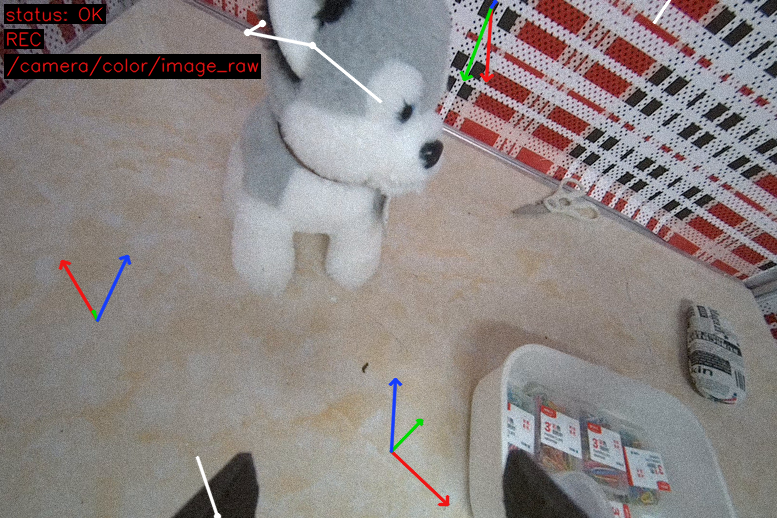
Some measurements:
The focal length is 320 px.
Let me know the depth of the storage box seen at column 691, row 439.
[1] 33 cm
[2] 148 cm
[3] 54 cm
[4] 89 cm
1
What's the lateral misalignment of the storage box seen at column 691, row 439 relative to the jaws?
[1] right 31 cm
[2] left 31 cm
1
